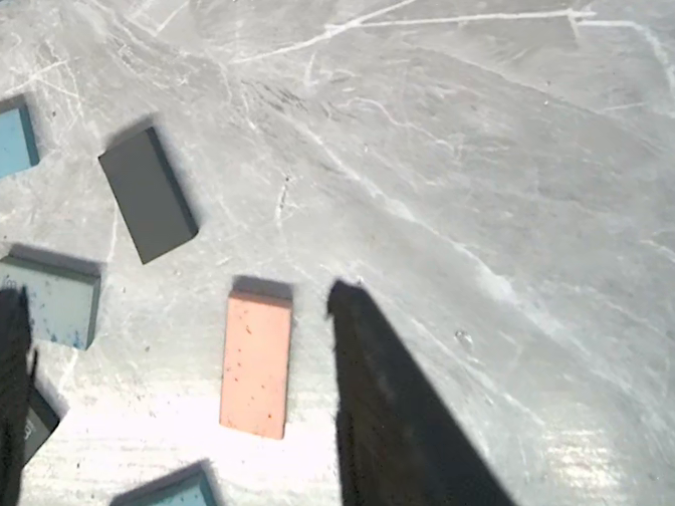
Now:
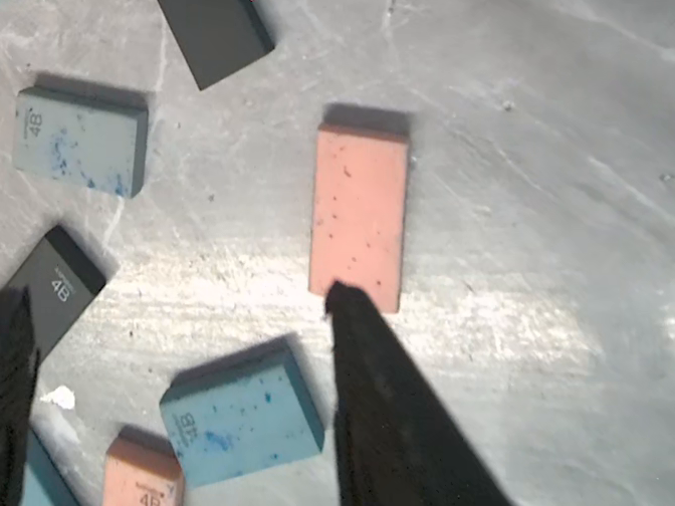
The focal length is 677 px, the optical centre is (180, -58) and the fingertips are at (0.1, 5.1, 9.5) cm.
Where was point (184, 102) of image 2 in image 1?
[129, 272]
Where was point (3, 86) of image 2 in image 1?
out of view
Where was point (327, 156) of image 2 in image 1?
[234, 317]
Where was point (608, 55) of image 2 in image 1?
[421, 245]
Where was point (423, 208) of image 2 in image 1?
[302, 356]
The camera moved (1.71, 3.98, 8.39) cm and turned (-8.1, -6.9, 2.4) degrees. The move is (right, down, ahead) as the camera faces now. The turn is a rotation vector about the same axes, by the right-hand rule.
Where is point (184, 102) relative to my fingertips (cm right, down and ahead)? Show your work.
Same point in image 1: (129, 272)
Lens distortion: small, but non-square pixels can throw off triangulation
Estimated depth ≈ 21.6 cm
Right of the camera ≈ 0.1 cm
Down from the camera ≈ 4.8 cm
Offset = (right, down, depth) − fingertips = (0.1, 4.8, 21.6) − (0.1, 5.1, 9.5) = (0.0, -0.3, 12.1) cm
Would the fingertips close on that exact spot? no
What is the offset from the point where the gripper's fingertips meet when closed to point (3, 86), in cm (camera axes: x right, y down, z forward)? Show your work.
Same point in image 1: out of view, so can't triangulate
Estimated depth ≈ 24.0 cm
Right of the camera ≈ -6.3 cm
Down from the camera ≈ 4.8 cm
Offset = (right, down, depth) − fingertips = (-6.3, 4.8, 24.0) − (0.1, 5.1, 9.5) = (-6.4, -0.3, 14.5) cm
Would the fingertips close on that exact spot? no
